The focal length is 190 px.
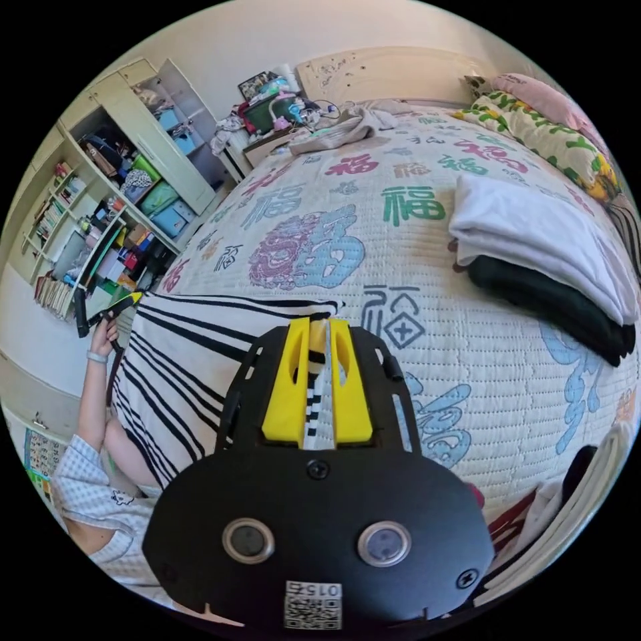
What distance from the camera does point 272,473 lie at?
0.140 ft

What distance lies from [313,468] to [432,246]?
0.257 metres

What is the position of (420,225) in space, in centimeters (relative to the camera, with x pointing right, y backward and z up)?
(14.2, -22.1, 14.0)

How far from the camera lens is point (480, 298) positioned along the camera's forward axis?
15.9 cm

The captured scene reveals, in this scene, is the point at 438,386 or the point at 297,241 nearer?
the point at 438,386

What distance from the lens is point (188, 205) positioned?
1603 mm

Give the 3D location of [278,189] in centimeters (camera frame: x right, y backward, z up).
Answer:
(-11.5, -43.4, 37.1)

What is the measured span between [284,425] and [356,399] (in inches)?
1.14

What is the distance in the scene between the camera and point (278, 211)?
371 mm

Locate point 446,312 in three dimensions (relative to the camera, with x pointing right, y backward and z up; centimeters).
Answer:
(13.1, -16.9, 1.3)

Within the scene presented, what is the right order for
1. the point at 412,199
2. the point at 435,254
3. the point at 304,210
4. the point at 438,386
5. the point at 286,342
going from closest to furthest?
the point at 286,342 < the point at 438,386 < the point at 435,254 < the point at 412,199 < the point at 304,210

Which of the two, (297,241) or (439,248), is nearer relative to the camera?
(439,248)

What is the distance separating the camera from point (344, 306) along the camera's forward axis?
0.707 feet

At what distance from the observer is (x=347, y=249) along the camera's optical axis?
9.77 inches

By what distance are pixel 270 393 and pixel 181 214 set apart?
103.55 inches

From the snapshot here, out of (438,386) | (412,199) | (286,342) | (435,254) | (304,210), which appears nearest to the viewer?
(286,342)

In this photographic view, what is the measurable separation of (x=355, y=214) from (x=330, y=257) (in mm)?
100

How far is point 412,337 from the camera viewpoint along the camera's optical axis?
0.173m

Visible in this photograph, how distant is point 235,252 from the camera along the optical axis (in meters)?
0.353

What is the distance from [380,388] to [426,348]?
0.393 feet

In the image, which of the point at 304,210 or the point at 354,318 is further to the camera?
the point at 304,210

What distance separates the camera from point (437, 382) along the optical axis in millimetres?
148

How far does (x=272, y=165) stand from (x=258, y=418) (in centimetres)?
93.5
